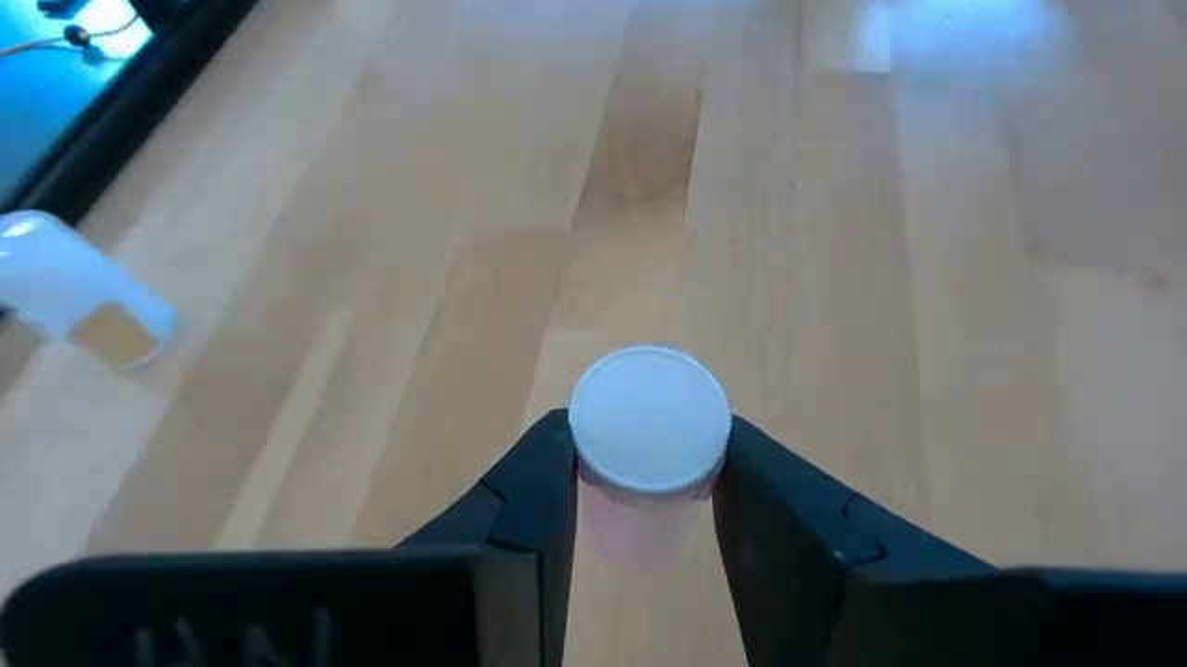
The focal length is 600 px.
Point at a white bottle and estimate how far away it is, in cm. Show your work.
Position in the image: (67, 289)
Opposite edges: (43, 333), (103, 255)
Size in pixels = √((103 − 43)² + (333 − 255)²) = 98 px
Physical size ≈ 3.5 cm
Depth = focal length × physical size ÷ size in pixels = 600 × 3.5 ÷ 98 = 21.4 cm
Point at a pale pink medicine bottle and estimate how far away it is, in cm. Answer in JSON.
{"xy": [650, 406], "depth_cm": 10.0}
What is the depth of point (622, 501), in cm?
9.7
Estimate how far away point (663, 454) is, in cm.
9.5
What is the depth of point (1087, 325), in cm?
22.4
